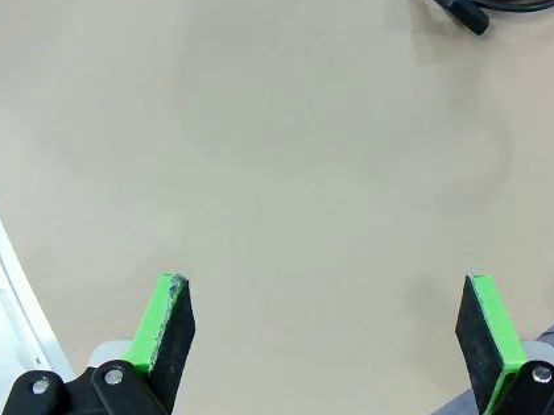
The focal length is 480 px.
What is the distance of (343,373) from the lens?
294 millimetres

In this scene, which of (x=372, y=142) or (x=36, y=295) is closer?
(x=372, y=142)

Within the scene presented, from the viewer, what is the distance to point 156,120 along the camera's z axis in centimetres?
33.2

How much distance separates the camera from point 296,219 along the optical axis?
308 mm

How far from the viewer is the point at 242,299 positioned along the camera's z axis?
0.31m

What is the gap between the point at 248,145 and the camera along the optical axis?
31.7cm

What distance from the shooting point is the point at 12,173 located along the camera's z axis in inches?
13.87

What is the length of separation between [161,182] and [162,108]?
2.10 inches

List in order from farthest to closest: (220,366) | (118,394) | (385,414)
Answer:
(220,366) > (385,414) > (118,394)

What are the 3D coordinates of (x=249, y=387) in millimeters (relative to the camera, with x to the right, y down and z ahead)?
(-19, 120, 304)

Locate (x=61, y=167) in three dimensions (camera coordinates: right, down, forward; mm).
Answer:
(-167, -30, 343)

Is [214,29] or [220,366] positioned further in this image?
[214,29]

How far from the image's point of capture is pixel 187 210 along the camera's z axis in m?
0.32

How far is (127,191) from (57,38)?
15.4 centimetres

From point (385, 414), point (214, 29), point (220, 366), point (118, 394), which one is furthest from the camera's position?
point (214, 29)

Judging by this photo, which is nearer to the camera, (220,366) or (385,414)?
(385,414)

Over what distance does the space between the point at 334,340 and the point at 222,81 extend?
191 millimetres

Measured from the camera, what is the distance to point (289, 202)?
309mm

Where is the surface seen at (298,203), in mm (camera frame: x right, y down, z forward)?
(14, -3, 308)

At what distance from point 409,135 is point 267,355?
0.562ft

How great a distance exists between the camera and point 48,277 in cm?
33.7

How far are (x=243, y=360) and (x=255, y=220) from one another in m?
0.09
